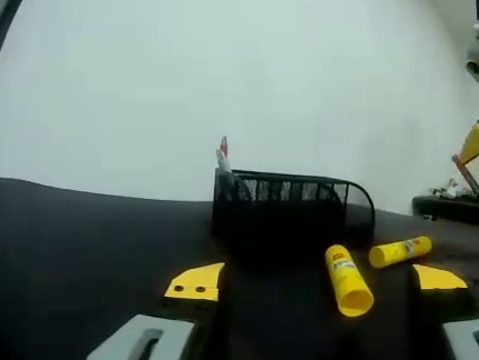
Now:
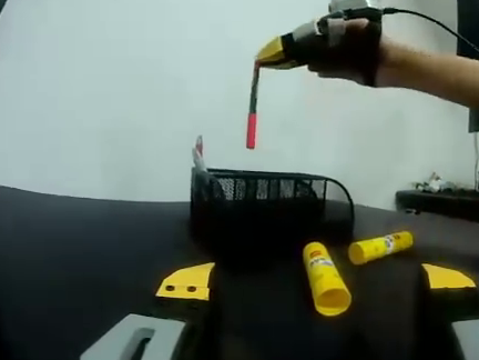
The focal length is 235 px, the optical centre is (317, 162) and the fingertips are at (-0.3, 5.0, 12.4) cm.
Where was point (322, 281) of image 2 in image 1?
[345, 283]
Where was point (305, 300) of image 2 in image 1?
[327, 301]
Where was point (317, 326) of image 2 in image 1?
[336, 327]
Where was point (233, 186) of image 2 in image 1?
[256, 187]
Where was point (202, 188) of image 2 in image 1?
[225, 188]
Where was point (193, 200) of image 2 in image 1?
[216, 200]
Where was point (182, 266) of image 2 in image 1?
[193, 266]
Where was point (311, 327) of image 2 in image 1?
[329, 328]
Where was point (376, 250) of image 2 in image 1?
[396, 254]
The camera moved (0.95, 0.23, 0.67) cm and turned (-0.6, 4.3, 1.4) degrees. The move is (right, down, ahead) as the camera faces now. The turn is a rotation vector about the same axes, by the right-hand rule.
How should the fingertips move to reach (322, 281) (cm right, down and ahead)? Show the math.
In image 1: (345, 283)
Lens distortion: too large to triangulate
Depth by eye ~ 18.0 cm
Right of the camera ~ 0.4 cm
Down from the camera ~ 10.0 cm
Offset = (right, down, depth) - fingertips = (0.4, 10.0, 18.0) - (-0.3, 5.0, 12.4) = (0.7, 5.0, 5.6) cm
Would the fingertips close on that exact spot? no
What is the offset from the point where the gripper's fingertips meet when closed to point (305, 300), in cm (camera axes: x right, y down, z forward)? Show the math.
In image 1: (327, 301)
Lens distortion: too large to triangulate
Depth by eye ~ 18.5 cm
Right of the camera ~ -1.1 cm
Down from the camera ~ 12.3 cm
Offset = (right, down, depth) - fingertips = (-1.1, 12.3, 18.5) - (-0.3, 5.0, 12.4) = (-0.8, 7.3, 6.1) cm
Would the fingertips close on that exact spot? no
